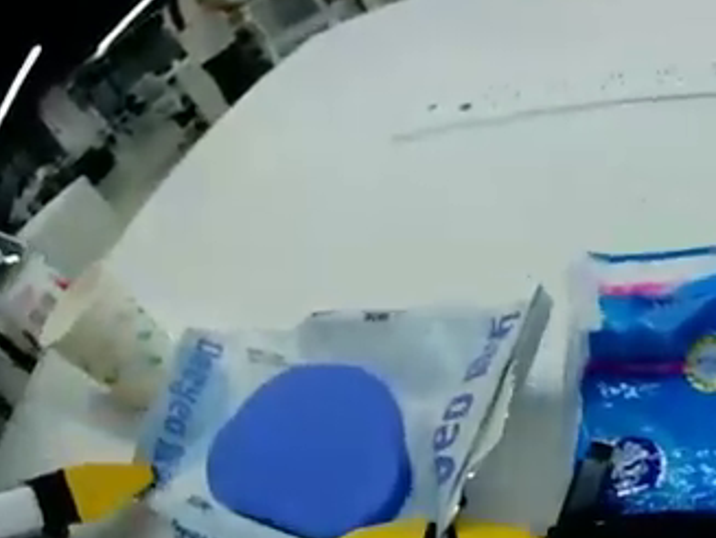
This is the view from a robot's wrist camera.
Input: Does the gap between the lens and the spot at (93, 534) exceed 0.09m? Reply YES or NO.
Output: YES
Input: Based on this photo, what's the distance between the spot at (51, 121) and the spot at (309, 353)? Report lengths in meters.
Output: 5.641m
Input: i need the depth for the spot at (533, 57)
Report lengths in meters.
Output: 0.362m
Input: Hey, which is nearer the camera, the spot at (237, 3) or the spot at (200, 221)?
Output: the spot at (200, 221)
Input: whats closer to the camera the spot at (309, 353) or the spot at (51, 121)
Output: the spot at (309, 353)
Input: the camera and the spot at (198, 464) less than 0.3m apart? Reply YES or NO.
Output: YES
